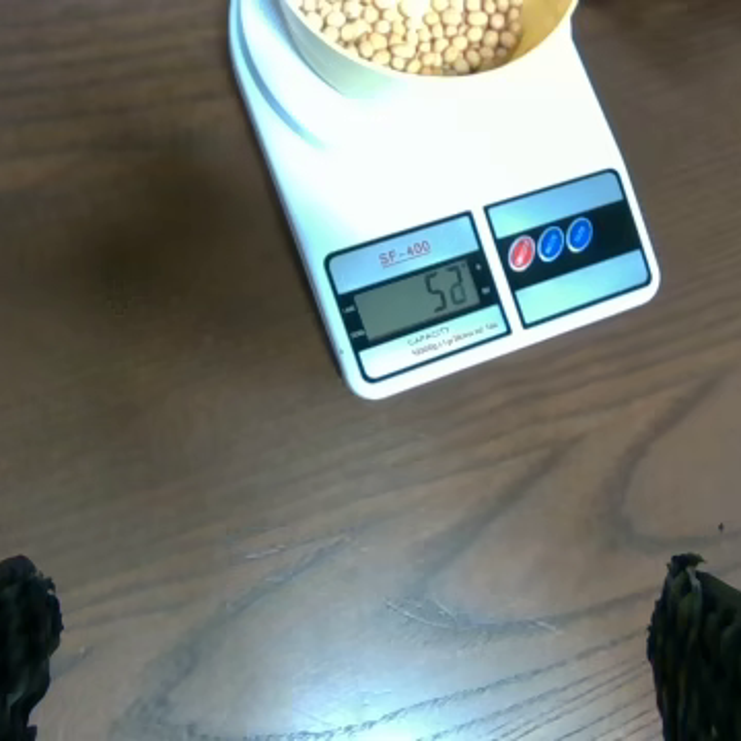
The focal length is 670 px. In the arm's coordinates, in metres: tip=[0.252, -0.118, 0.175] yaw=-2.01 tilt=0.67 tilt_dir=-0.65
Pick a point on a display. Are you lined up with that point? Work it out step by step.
Display: at (416, 299)
Going straight down, the gripper lands at: (288, 540)
Offset right in the picture ≈ 0.049 m
Offset up in the picture ≈ 0.098 m
Picture right, in the arm's axes = (cos(yaw), sin(yaw)) = (cos(-2.01), sin(-2.01)) = (-0.425, -0.905)
Picture up, in the arm's axes = (-sin(yaw), cos(yaw)) = (0.905, -0.425)
Move = offset right × picture right + offset up × picture up = 0.049 × (-0.425, -0.905) + 0.098 × (0.905, -0.425) = (0.068, -0.086) m
Target = tip + move = (0.252, -0.118) + (0.068, -0.086) = (0.320, -0.204) m
Distance to move = √(0.068² + (-0.086)²) = 0.110 m
Lined up (within 0.02 m)? 0.110 ≥ 0.02, so no
